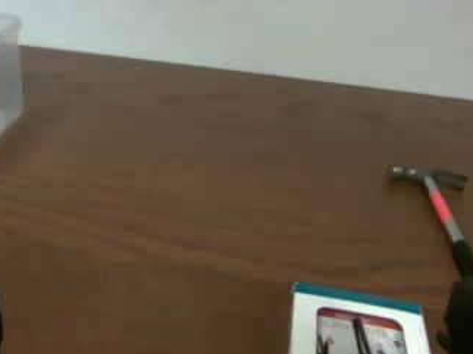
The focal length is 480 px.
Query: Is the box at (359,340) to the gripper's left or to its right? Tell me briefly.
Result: Aligning the TCP with the box at (359,340) requires a shift to the right.
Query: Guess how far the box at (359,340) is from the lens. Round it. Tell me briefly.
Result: The camera sees the box at (359,340) at a depth of 26cm.
